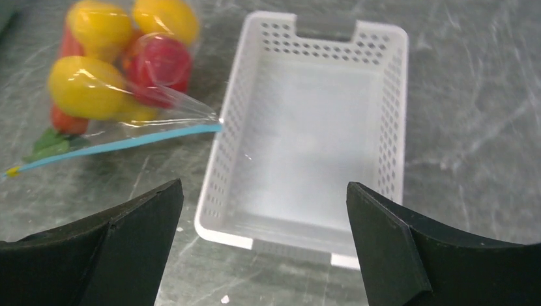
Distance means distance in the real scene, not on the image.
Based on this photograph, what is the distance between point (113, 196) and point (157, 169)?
0.07 metres

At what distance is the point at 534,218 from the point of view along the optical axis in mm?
352

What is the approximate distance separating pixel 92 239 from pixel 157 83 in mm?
300

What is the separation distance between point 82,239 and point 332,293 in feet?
1.08

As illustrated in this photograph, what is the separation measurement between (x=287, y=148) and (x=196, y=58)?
0.21 meters

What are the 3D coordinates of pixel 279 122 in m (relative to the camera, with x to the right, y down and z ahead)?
(0.014, -0.045, 0.411)

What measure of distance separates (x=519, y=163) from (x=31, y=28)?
2.641 ft

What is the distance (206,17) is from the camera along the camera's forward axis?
0.48 metres

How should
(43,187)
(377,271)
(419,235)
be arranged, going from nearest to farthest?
(419,235), (377,271), (43,187)

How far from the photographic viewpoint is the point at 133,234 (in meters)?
0.10

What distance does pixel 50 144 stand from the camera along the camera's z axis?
341 millimetres

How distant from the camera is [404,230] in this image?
0.269ft

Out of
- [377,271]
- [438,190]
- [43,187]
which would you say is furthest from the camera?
[43,187]

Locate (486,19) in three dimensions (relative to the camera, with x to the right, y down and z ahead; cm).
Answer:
(35.0, -21.7, 44.6)

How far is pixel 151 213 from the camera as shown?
0.11 meters

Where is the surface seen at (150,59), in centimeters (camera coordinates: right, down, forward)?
(-14.2, -11.1, 33.4)

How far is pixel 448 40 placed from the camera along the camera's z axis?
1.439 feet

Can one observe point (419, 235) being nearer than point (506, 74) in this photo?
Yes

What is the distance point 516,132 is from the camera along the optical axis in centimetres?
38.7

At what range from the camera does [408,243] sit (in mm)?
80

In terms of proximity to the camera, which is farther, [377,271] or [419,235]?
[377,271]

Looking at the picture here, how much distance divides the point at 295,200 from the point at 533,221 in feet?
1.00

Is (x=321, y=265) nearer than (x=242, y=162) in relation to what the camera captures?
Yes
